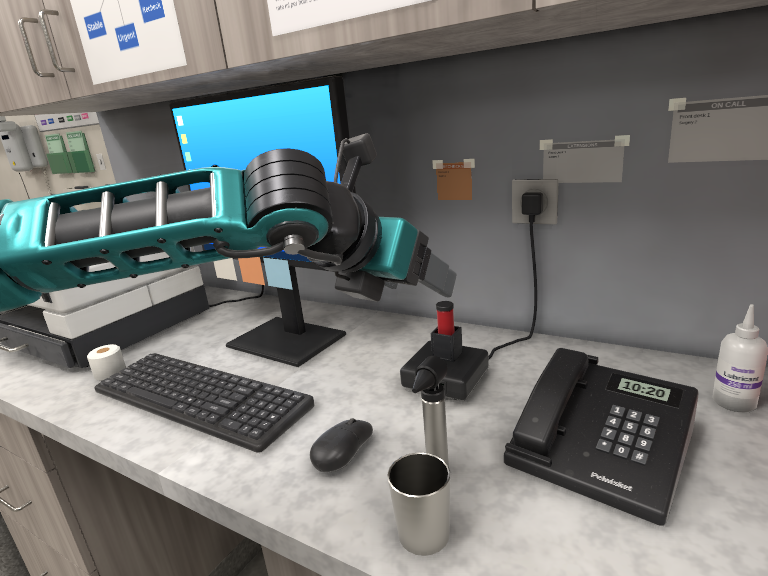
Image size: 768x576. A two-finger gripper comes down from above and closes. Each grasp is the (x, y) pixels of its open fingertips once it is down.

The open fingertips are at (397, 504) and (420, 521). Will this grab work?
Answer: No

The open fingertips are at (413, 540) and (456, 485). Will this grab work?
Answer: Yes

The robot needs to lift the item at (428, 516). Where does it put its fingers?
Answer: [[381, 514], [462, 503]]

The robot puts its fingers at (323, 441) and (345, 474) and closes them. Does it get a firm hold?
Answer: Yes

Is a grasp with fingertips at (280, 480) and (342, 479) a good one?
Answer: No

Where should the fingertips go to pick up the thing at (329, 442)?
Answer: [[306, 458], [364, 458]]

